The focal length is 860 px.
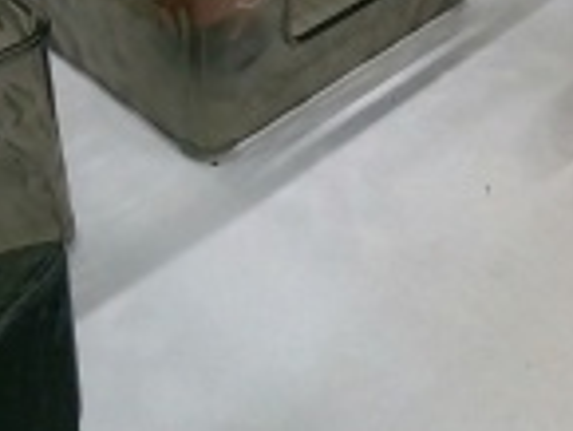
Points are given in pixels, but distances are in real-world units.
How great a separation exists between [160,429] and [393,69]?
0.167 meters

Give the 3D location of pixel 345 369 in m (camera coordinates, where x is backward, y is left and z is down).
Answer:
(-0.236, -0.017, 0.043)

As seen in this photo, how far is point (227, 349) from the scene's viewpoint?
23.9cm

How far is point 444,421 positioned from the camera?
227 millimetres

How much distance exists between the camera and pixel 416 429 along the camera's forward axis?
0.740ft

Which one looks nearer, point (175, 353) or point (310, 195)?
point (175, 353)

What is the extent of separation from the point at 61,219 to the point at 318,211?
3.13 inches

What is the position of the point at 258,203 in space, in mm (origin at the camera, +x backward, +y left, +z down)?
(-275, 9, -4)

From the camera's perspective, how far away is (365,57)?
319 mm

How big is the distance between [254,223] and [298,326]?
0.040 metres

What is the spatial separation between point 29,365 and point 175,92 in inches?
7.58

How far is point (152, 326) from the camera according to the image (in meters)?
0.242

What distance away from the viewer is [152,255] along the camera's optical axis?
259mm

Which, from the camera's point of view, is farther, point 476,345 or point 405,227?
point 405,227

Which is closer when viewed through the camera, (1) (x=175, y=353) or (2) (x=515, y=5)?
(1) (x=175, y=353)

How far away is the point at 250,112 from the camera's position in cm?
28.3

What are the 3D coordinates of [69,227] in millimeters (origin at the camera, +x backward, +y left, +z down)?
(-252, 63, 4)

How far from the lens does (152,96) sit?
28.3cm

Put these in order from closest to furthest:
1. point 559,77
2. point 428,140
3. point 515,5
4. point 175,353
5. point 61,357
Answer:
point 61,357, point 175,353, point 428,140, point 559,77, point 515,5

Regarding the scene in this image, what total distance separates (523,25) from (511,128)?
0.066m

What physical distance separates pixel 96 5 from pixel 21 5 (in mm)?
68

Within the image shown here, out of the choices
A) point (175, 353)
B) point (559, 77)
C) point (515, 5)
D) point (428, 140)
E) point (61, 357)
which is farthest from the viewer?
point (515, 5)

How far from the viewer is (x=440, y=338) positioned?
0.804 ft
